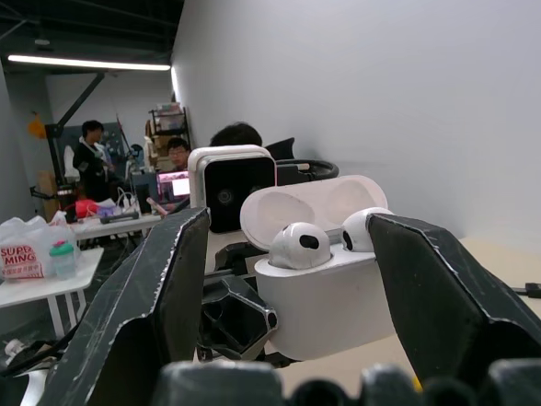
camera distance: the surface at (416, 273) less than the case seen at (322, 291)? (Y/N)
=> Y
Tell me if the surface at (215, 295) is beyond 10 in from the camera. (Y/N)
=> N
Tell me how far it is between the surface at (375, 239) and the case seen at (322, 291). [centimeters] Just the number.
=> 2.5
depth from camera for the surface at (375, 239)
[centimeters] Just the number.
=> 9.8
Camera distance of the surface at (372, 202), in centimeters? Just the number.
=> 16.3
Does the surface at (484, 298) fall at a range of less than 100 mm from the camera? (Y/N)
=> Y
